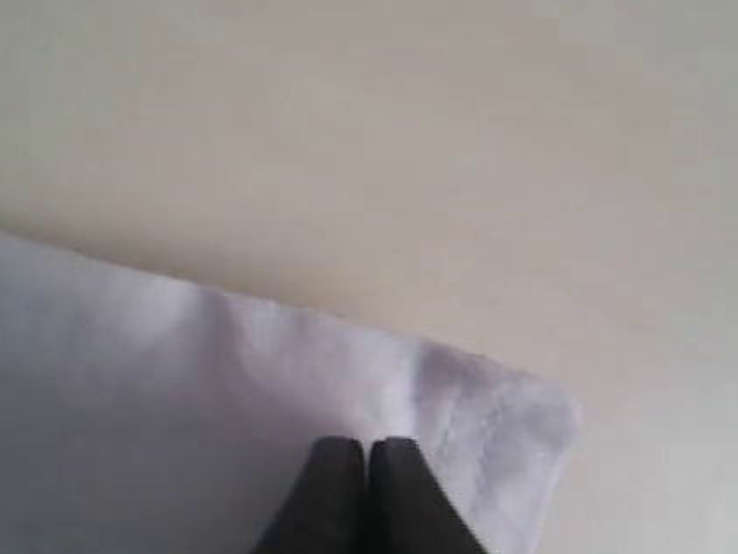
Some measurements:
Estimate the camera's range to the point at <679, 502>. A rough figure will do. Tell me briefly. Estimated at 7 inches.
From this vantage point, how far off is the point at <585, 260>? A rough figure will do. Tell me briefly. Its depth is about 7 inches.
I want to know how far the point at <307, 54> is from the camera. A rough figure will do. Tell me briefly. I'd say 6 inches.
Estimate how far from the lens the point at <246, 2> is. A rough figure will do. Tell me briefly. About 6 inches.
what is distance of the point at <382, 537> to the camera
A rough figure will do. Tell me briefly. Depth: 4 inches.
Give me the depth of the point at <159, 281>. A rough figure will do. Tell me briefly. About 6 inches.
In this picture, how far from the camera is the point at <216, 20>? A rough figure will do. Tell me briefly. Its depth is about 6 inches.
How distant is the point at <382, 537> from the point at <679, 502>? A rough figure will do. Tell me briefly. Just about 4 inches.
